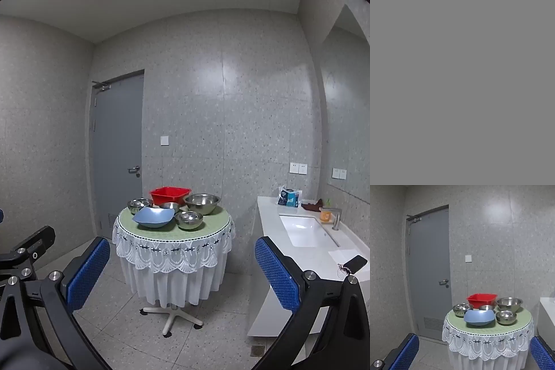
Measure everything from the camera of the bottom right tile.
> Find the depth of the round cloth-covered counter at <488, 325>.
From the lens, the round cloth-covered counter at <488, 325> is about 0.69 meters away.
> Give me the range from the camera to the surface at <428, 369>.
As far as I can tell, the surface at <428, 369> is 1.33 meters from the camera.
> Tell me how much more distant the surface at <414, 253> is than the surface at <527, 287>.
The distance from the camera to the surface at <414, 253> exceeds that to the surface at <527, 287> by 0.63 meters.
